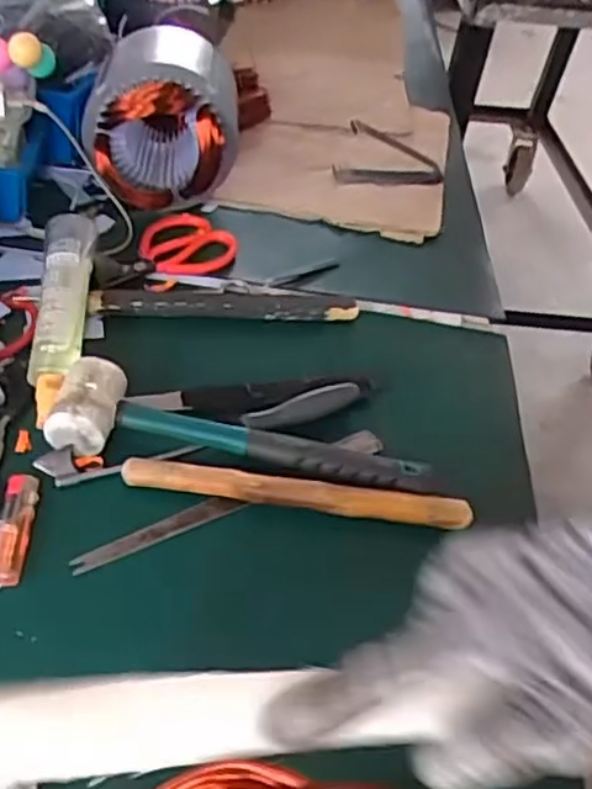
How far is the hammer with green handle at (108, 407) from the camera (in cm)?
58.0
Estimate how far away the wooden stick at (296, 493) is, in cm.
56.9
